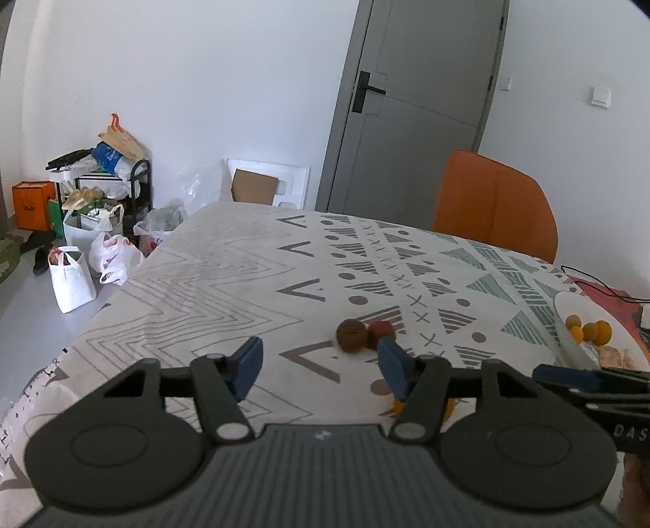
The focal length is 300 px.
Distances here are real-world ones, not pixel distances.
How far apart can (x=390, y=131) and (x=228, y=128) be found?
87.2cm

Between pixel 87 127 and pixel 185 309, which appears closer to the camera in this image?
pixel 185 309

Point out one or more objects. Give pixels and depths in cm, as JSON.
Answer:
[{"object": "brown fruit", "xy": [352, 334], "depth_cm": 22.9}, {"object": "orange chair", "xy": [496, 211], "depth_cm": 76.6}, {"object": "cluttered rack", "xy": [98, 195], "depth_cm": 133.1}, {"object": "grey door", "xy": [410, 106], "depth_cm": 142.5}]

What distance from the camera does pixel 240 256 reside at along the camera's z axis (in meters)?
0.322

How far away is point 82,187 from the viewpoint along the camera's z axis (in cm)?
134.0

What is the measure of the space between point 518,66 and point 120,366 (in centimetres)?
193.2

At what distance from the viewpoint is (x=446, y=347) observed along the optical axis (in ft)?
0.844

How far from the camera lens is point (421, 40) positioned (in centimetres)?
122.0

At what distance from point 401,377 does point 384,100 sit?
1.640 m

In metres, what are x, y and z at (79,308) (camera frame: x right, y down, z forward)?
(-1.120, 0.164, 1.053)

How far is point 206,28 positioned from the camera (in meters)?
1.115

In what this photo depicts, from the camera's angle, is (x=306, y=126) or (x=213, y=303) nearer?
(x=213, y=303)

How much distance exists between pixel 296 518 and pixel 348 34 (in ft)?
5.679

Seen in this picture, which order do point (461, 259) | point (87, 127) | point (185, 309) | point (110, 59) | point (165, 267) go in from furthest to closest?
point (87, 127)
point (110, 59)
point (461, 259)
point (165, 267)
point (185, 309)

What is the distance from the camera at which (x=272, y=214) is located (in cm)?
43.7

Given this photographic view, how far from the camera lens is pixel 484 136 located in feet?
4.895

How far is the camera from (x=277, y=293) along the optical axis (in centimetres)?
27.7

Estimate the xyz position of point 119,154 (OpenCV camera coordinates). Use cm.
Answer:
(-107.9, -62.6, 125.2)
